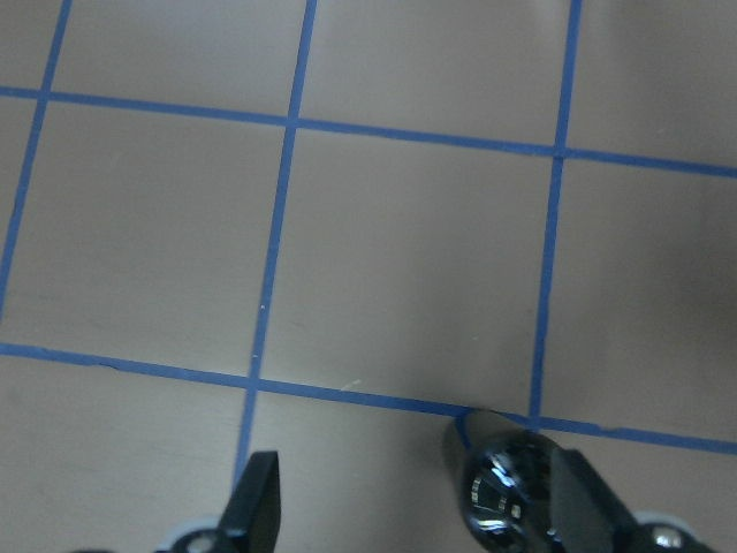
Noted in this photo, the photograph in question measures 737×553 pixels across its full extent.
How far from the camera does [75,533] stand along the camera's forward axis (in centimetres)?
45.4

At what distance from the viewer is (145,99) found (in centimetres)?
50.1

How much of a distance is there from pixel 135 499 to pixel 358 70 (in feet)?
1.409

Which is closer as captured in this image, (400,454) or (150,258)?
(400,454)

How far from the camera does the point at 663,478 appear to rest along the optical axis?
0.442 m

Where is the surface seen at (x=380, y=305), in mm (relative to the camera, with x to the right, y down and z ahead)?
(6, 27, 469)

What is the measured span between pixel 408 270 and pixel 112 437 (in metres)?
0.296

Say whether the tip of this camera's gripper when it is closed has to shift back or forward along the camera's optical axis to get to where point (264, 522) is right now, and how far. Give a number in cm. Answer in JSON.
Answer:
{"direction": "back", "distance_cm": 3.1}

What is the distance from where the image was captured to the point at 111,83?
1.656ft

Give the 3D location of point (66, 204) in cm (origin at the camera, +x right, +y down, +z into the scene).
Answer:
(-28.4, -6.6, 49.1)

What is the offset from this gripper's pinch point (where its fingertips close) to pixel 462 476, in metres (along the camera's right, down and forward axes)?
(0.040, 0.058, 0.149)

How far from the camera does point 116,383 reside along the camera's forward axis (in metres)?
0.469

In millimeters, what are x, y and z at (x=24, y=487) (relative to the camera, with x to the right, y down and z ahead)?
(-303, 185, 460)

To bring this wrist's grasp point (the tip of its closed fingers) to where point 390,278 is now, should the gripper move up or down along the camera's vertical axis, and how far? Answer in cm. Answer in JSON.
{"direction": "up", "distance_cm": 5.6}

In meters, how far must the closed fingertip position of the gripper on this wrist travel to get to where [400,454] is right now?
0.307

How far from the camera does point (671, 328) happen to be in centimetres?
45.7

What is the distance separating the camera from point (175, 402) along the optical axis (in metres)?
0.464

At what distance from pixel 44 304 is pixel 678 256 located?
0.566 meters

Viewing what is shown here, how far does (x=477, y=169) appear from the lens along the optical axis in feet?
1.577

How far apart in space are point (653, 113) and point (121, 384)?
1.750 ft

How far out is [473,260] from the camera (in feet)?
1.544

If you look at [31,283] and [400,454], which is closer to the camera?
[400,454]

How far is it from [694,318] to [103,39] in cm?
60.1

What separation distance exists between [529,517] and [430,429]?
17.8 cm
